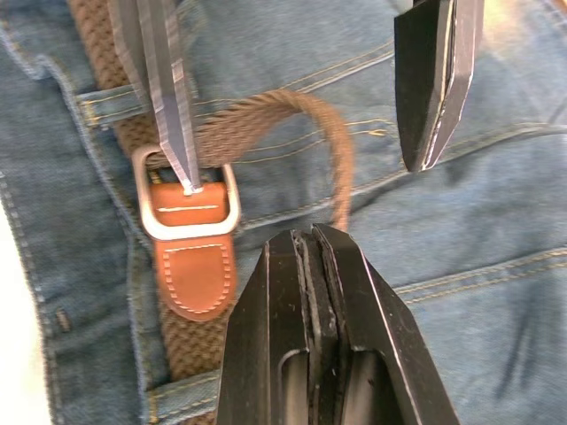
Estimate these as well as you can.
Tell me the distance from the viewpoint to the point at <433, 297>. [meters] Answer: 0.191
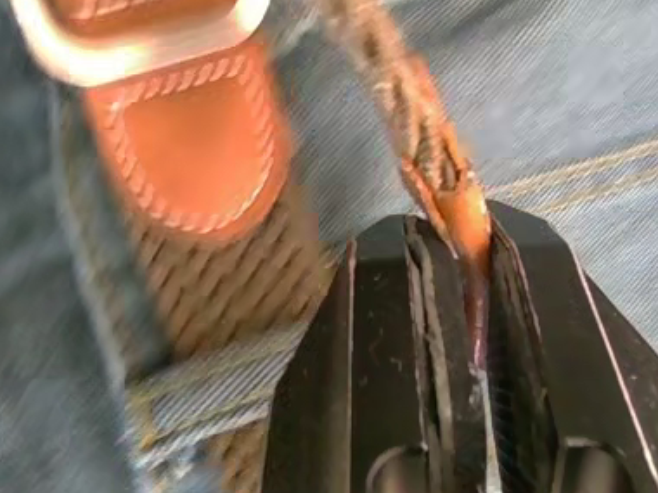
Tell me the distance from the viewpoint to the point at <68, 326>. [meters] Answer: 0.141
